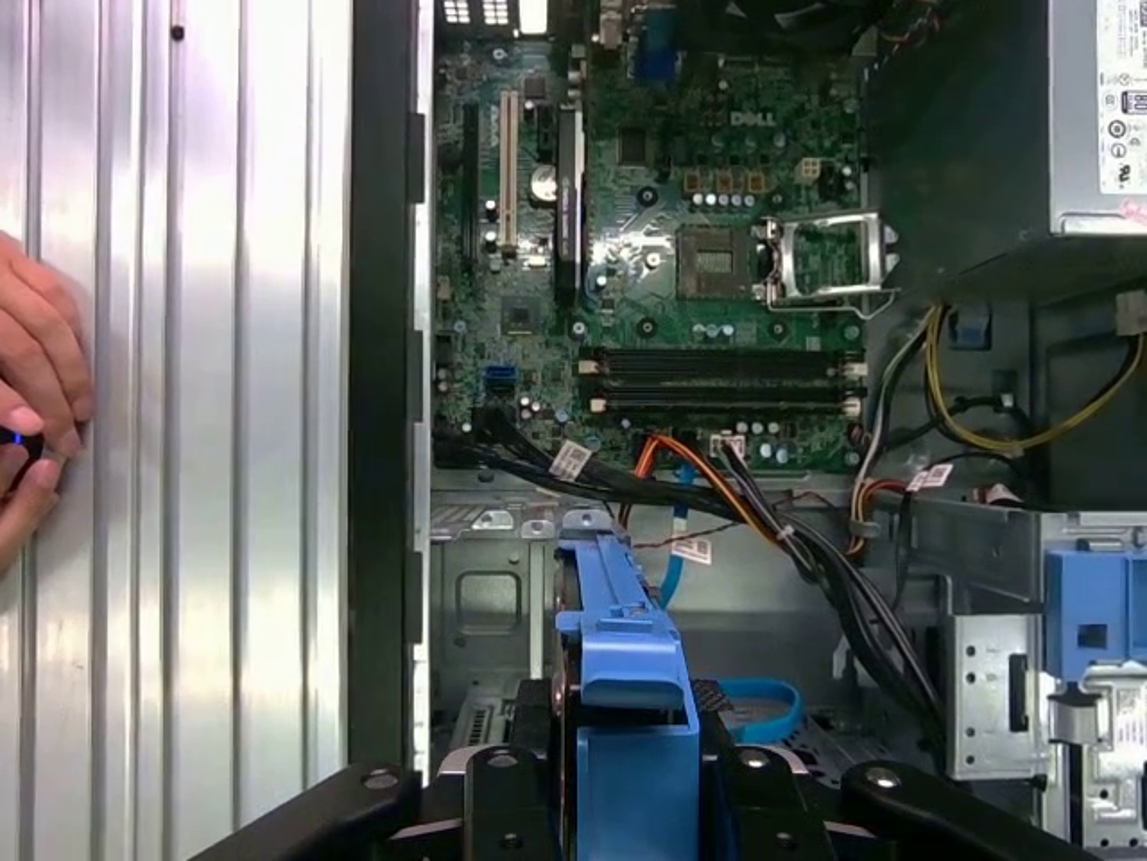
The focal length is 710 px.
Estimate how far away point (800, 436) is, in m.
0.403
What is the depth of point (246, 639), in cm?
40.9
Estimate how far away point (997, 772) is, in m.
0.258
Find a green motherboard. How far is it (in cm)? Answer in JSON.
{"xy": [719, 147], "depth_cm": 40.4}
